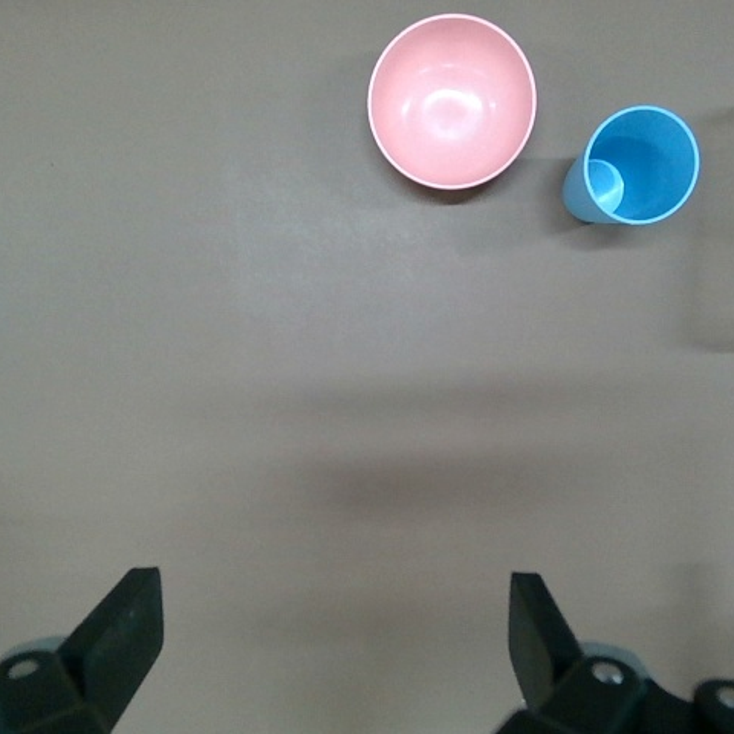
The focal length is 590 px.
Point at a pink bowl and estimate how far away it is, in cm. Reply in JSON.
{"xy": [453, 84], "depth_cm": 50.7}
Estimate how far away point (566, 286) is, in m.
0.543
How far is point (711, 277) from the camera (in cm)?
53.9
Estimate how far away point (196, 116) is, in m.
0.532
